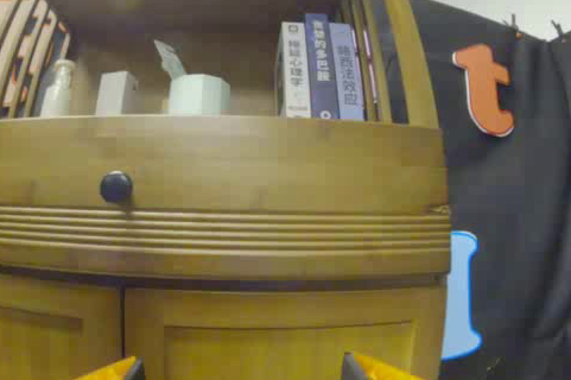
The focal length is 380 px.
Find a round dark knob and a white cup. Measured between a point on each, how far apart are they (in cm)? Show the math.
Round dark knob: at (115, 187), depth ≈ 27.9 cm
White cup: at (200, 92), depth ≈ 52.3 cm
Offset in the image plane ≈ 17.1 cm
Depth offset = 52.3 − 27.9 = 24.4 cm
Total distance = √(offset in the image plane² + depth offset²) = √(17.1² + 24.4²) = 29.8 cm
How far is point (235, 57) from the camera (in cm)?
88.3
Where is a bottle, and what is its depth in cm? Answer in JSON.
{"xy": [57, 95], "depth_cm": 66.7}
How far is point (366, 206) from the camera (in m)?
0.299
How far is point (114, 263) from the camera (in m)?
0.282
